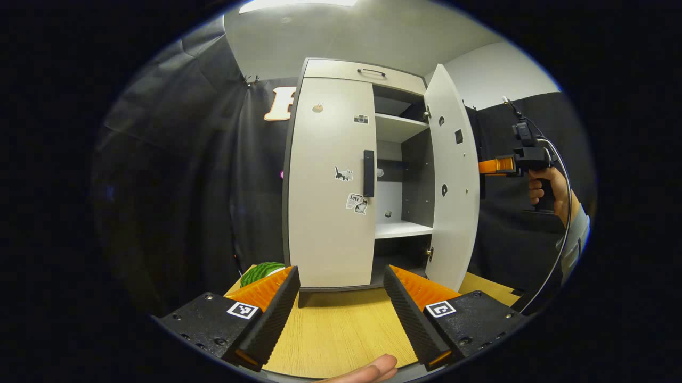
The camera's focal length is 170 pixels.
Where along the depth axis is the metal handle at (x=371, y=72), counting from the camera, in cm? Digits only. 50.0
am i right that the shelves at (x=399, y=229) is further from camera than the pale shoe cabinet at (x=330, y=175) yes
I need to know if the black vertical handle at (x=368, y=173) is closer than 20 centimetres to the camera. no
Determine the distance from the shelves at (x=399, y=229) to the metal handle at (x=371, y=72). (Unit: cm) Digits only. 70.2
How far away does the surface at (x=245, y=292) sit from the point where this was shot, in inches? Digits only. 3.3
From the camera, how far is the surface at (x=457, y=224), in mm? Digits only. 417
